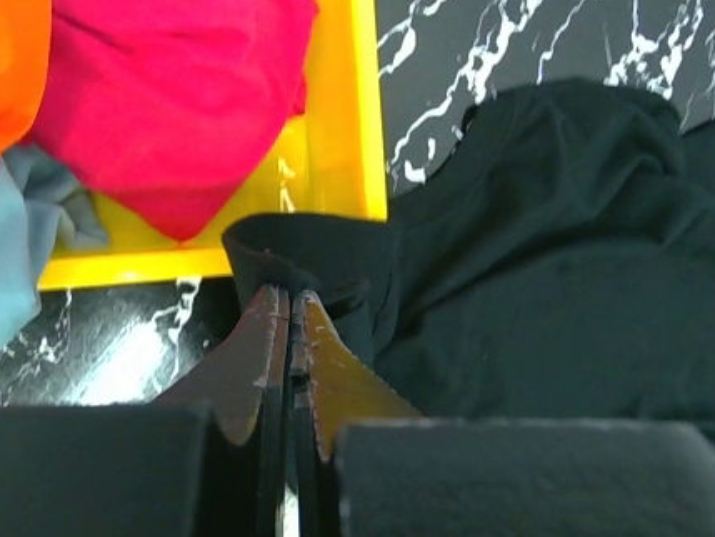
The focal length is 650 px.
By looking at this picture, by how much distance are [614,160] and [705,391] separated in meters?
0.207

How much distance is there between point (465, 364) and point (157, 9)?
10.92 inches

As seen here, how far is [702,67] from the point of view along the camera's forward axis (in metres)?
0.522

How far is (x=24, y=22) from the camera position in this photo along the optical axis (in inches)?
7.05

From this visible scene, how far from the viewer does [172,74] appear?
268 mm

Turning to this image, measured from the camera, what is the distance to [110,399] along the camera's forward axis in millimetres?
324

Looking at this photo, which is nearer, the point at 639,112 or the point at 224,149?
the point at 224,149

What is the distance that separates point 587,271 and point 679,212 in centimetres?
7.2

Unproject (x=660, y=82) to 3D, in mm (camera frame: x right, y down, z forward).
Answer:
(228, -141, 501)

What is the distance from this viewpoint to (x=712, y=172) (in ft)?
1.700

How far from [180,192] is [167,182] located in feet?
0.037

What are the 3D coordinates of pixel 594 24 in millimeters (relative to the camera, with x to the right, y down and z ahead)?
(169, -175, 468)

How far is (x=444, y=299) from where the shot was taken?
40.9cm

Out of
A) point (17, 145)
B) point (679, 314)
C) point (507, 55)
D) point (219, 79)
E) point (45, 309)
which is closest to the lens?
point (17, 145)

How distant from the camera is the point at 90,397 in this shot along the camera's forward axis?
1.046ft

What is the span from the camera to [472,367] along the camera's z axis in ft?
1.387

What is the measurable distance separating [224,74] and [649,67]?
0.355 m

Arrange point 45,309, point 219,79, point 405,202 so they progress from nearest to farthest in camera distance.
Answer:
1. point 219,79
2. point 45,309
3. point 405,202

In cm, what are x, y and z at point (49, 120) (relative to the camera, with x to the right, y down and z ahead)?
(-12.6, -6.0, 25.2)

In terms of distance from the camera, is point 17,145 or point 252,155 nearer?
point 17,145

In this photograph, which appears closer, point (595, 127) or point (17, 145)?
point (17, 145)

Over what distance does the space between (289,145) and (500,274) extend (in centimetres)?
15.8

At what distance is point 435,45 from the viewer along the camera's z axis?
1.334 feet
